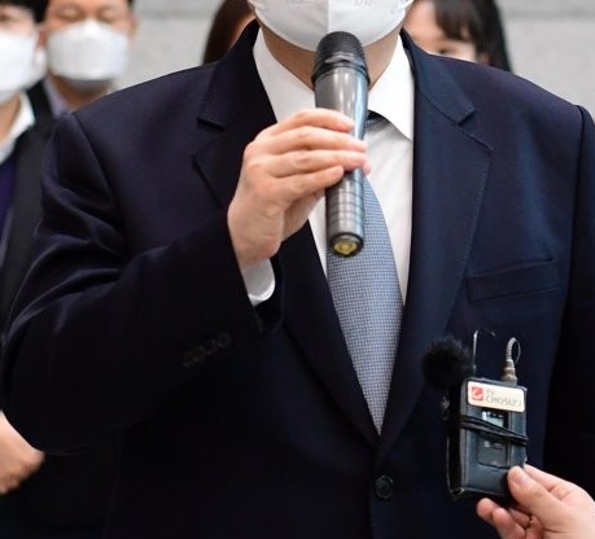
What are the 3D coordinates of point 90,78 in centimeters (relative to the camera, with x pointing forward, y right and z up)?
(448, -48, 44)

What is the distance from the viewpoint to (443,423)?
71.8 inches

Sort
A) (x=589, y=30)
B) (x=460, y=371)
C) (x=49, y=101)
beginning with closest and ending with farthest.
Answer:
(x=460, y=371) → (x=49, y=101) → (x=589, y=30)

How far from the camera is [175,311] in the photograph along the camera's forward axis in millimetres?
1741

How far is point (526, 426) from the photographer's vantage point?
6.27 feet

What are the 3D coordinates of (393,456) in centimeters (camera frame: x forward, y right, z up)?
(186, 9, -18)

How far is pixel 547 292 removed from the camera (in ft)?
6.43

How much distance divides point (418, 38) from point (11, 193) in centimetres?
92

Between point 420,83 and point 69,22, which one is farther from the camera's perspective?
point 69,22

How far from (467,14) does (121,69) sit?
1093mm

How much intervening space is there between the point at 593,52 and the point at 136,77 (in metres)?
1.29

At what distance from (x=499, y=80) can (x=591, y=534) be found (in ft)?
1.82

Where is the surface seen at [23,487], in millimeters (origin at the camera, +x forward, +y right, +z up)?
(3756, -532, -425)

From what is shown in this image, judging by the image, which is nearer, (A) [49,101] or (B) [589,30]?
(A) [49,101]

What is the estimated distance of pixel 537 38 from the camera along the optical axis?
541 cm

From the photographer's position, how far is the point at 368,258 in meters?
1.93

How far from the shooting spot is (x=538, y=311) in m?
1.95

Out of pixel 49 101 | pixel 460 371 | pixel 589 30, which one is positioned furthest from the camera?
pixel 589 30

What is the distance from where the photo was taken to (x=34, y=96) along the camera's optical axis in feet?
14.3

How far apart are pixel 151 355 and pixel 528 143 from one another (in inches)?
20.4

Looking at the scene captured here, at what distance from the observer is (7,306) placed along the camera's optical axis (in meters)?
3.82

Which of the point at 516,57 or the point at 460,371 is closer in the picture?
the point at 460,371

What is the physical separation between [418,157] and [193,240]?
1.02 feet
